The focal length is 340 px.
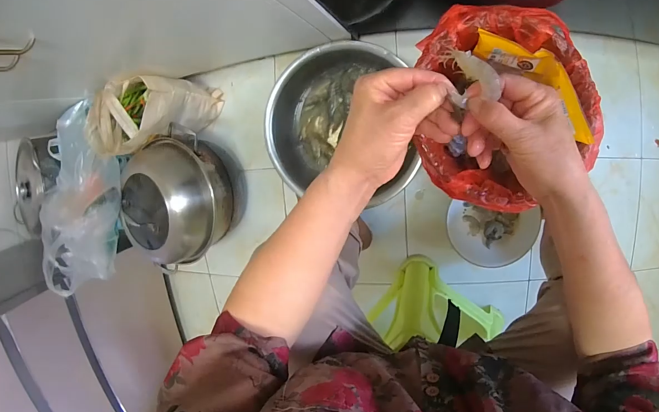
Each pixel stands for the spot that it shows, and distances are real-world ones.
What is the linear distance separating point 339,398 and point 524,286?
647 mm

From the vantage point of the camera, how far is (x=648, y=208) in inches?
21.75

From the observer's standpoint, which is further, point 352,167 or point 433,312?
point 433,312

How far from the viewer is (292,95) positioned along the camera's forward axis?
0.705 metres

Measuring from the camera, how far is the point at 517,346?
38.5 centimetres

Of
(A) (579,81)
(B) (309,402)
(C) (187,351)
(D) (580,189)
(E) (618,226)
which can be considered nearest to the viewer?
(D) (580,189)

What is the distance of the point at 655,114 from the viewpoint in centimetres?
50.4

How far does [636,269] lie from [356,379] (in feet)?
2.620

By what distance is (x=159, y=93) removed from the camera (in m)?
0.627

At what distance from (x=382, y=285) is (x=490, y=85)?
621 mm

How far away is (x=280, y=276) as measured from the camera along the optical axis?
0.309m

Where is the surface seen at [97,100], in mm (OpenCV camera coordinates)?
(-529, -225, 606)

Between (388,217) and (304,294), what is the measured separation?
18.25 inches

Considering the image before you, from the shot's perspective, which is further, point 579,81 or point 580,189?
point 579,81

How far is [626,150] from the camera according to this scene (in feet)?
1.824

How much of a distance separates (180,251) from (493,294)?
72.6 centimetres

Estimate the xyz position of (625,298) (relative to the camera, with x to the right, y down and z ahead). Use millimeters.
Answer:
(259, 86, 210)

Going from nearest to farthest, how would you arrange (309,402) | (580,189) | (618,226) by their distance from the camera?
(580,189), (309,402), (618,226)

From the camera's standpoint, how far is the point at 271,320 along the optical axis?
1.044 ft

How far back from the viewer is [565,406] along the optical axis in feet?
0.640

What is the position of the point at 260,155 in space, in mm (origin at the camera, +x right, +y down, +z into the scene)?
(-180, -130, 869)

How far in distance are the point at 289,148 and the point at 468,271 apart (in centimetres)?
49.2

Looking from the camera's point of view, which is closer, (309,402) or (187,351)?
(309,402)
